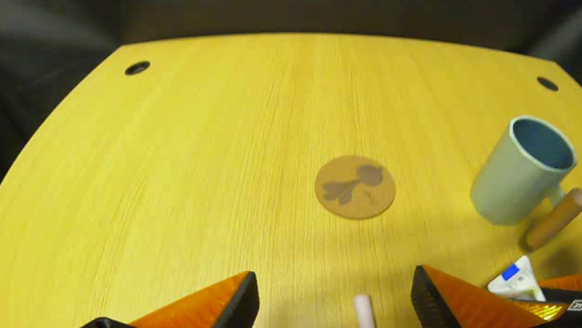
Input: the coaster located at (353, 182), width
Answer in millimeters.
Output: The width across the coaster located at (353, 182) works out to 79mm.
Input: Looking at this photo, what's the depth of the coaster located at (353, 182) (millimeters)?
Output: The z-distance from the camera to the coaster located at (353, 182) is 291mm.
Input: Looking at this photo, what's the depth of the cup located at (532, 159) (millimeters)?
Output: The z-distance from the camera to the cup located at (532, 159) is 207mm.
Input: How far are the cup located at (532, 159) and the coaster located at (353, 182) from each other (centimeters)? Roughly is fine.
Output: As the crow flies, the cup located at (532, 159) to the coaster located at (353, 182) is 17cm.
